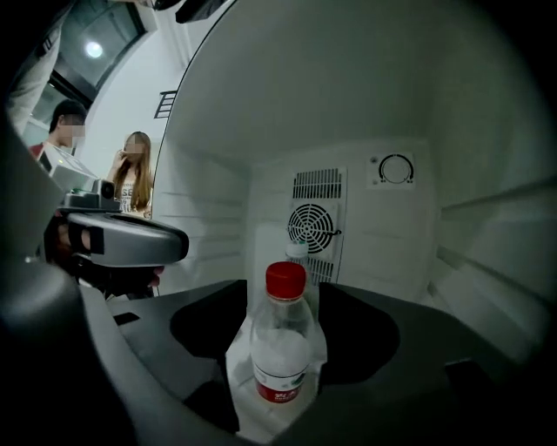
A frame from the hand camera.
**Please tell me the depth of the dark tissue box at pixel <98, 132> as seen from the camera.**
not in frame

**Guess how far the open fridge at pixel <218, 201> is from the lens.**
11.0 inches

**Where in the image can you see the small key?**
not found

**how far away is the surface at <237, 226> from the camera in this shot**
12.3 inches

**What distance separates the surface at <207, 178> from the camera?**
10.1 inches

